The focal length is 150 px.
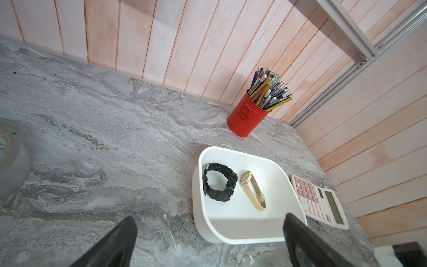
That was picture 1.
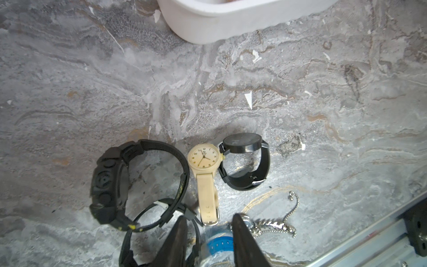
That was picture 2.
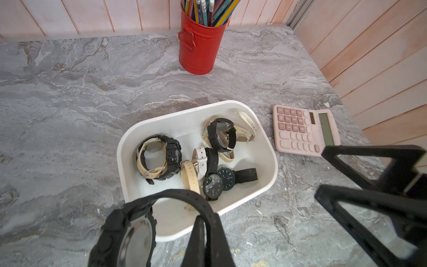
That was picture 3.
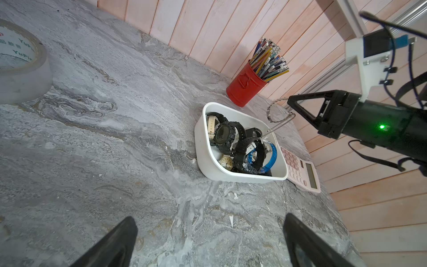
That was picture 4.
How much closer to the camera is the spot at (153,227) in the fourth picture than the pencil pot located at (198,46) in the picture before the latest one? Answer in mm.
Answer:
78 millimetres
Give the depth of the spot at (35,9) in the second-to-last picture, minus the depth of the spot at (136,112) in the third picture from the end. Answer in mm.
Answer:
141 millimetres
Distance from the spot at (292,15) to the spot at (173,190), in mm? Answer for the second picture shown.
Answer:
223 millimetres
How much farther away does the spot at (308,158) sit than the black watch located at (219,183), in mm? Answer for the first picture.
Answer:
300 millimetres
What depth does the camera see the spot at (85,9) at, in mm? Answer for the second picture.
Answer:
145 millimetres
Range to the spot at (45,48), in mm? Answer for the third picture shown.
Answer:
304 millimetres
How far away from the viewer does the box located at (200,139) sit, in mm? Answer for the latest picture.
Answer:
298 millimetres
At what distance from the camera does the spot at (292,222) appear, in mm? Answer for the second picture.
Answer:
193 millimetres
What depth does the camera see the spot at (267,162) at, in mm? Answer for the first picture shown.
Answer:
369 millimetres
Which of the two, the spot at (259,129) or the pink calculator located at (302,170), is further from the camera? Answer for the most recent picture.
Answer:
The pink calculator located at (302,170)
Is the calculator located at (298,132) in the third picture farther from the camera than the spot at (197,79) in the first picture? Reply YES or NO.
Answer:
NO
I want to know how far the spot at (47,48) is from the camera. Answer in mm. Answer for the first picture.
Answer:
356 millimetres
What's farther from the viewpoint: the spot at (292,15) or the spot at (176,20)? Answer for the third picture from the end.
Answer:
The spot at (292,15)
